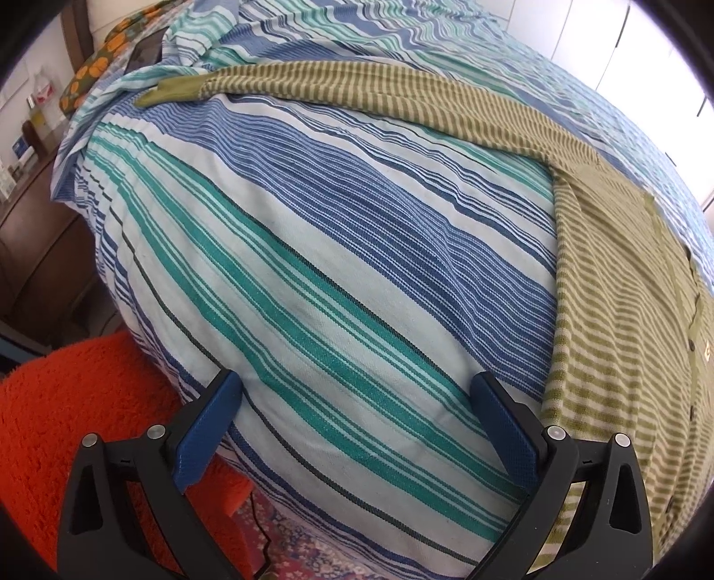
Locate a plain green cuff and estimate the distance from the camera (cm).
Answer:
[172,91], 18.6 cm

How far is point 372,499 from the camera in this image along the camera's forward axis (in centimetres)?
7.8

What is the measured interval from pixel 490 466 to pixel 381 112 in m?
0.234

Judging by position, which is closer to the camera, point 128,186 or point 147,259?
point 147,259

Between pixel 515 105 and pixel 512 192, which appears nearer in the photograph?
pixel 512 192

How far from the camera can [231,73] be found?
0.201 metres

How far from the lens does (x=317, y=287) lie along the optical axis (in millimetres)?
104

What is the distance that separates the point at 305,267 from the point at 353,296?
22 mm

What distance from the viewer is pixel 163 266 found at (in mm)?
109

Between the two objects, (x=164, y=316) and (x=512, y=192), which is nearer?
(x=164, y=316)

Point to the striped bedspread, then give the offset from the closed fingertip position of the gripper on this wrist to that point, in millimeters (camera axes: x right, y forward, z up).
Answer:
[312,249], offset (-17, -20, 53)

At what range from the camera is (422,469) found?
0.265 ft

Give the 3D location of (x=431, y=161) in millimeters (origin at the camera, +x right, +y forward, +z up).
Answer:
(48, 153, 83)

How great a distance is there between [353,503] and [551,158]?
0.276 meters

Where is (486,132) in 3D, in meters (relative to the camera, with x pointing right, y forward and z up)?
(0.112, 0.184, 0.137)

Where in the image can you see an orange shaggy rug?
[75, 428]

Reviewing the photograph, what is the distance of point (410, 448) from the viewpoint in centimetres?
8.4

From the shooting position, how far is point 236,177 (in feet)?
0.417

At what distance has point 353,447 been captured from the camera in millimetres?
83

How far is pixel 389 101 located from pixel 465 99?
0.331 feet
